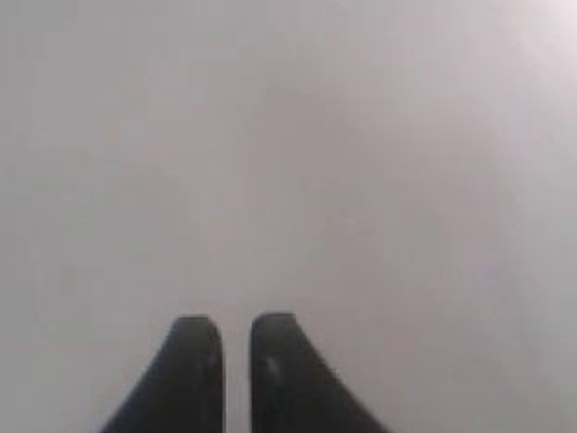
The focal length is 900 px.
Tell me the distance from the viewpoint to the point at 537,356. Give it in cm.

129.7 centimetres.

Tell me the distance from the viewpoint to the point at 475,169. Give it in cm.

134.2 centimetres.

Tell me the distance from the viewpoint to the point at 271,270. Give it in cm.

101.3 centimetres.

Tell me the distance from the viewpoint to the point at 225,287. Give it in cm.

96.4 centimetres.

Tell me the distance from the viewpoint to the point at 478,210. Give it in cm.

131.5 centimetres.

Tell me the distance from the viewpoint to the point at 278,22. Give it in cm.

116.3 centimetres.

